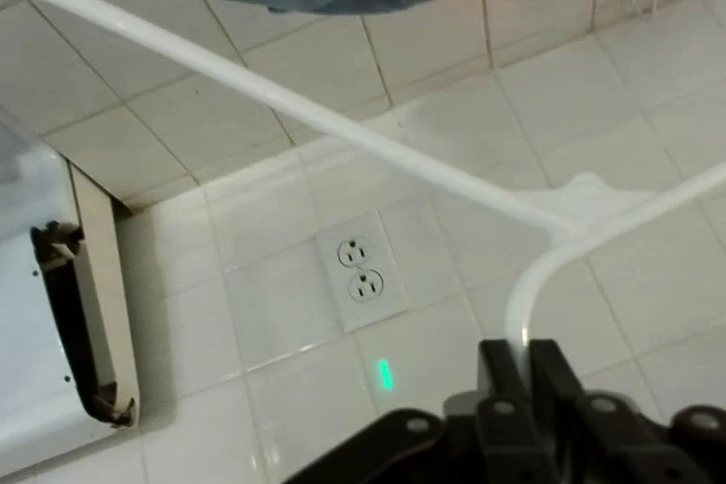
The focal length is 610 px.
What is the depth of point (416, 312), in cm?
60.5
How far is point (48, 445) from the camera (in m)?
0.55
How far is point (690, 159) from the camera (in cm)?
60.2
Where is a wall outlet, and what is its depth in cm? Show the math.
Pixel: (354, 244)
Edges: (330, 281), (394, 260)
Apparent span = √((394 - 330)² + (281 - 260)²) = 67 px
Real span ≈ 6.9 cm
Distance = focal length × real span / apparent span = 610 × 6.9 / 67 = 62.8 cm
